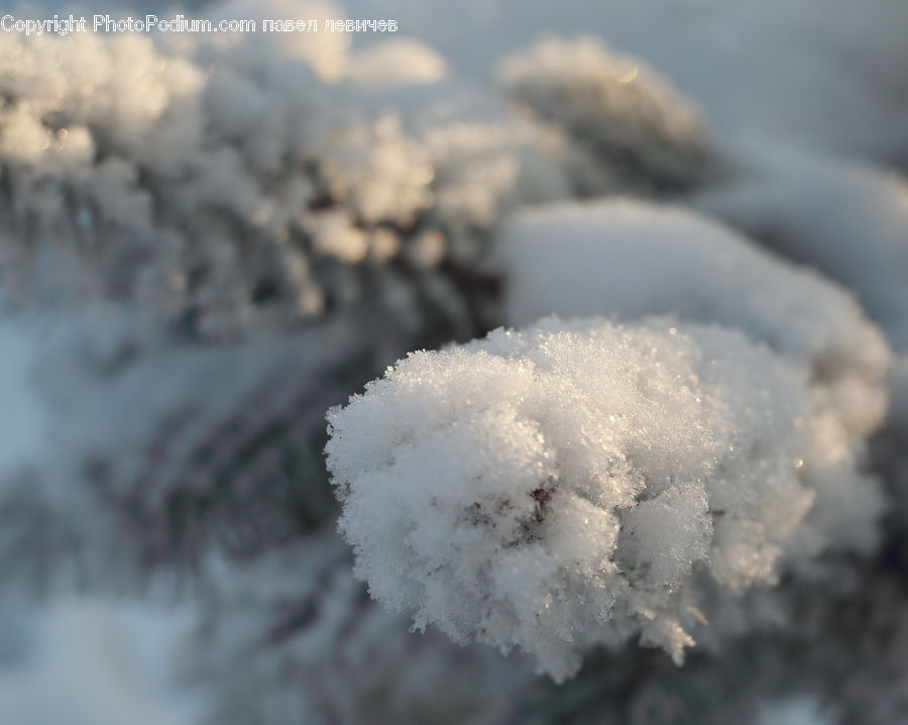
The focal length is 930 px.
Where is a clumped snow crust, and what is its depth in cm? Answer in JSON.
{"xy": [588, 483], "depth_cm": 10.3}
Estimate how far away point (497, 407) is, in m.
0.102
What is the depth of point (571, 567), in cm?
10.1
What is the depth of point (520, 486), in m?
0.099
